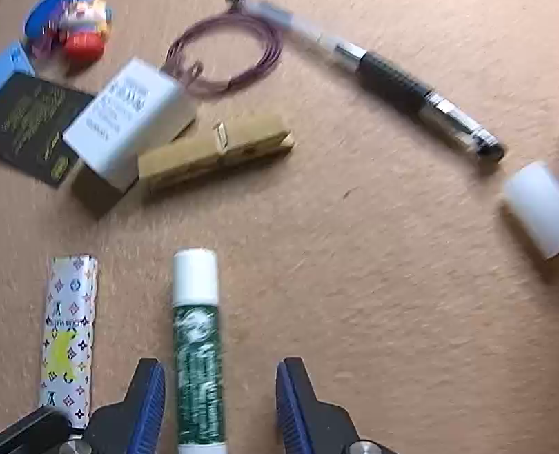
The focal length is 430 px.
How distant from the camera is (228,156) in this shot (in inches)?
6.12

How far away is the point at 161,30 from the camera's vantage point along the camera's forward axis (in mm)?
201

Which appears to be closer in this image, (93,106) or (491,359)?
(491,359)

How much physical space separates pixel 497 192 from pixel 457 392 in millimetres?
70

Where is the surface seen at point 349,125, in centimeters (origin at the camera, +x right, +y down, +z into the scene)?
(2.7, -3.9, 15.9)

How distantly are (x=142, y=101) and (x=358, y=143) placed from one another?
0.084 m

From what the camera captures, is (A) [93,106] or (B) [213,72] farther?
(B) [213,72]

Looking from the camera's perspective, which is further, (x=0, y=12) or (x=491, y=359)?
(x=0, y=12)

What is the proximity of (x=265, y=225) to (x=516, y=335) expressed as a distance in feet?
0.314

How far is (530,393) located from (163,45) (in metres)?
0.218

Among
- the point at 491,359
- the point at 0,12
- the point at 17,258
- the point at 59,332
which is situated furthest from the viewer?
the point at 0,12

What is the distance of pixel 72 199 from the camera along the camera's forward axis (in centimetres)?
17.5

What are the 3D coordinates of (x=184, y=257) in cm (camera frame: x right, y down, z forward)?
(-3.1, 1.0, 13.9)

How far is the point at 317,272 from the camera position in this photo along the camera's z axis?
0.143 m

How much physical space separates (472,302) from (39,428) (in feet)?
0.472

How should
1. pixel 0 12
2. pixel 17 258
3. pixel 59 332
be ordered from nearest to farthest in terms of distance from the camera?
pixel 59 332 < pixel 17 258 < pixel 0 12

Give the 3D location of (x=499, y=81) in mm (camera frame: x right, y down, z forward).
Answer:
(93, -61, 154)

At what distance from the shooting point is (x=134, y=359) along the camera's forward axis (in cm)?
14.4

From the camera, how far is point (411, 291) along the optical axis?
5.29 inches

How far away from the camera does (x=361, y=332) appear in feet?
0.436

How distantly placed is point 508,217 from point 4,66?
0.285m

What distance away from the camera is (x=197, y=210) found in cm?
16.0

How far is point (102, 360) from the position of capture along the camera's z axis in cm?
14.6
